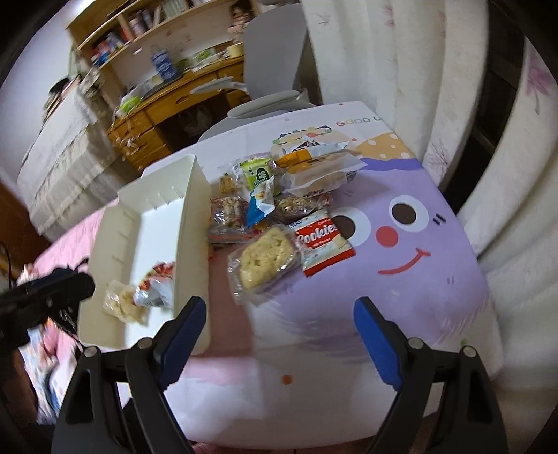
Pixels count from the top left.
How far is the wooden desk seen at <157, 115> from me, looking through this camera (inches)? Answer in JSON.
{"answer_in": 38.7}

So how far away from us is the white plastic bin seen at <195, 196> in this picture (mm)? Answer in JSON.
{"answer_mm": 304}

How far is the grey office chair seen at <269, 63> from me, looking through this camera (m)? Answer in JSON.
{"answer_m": 0.635}

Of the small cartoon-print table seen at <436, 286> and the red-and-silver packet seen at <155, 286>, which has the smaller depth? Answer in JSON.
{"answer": "small cartoon-print table"}

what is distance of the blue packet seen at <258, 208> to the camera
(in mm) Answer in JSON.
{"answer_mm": 280}

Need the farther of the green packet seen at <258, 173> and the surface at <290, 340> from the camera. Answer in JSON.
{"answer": "green packet seen at <258, 173>"}

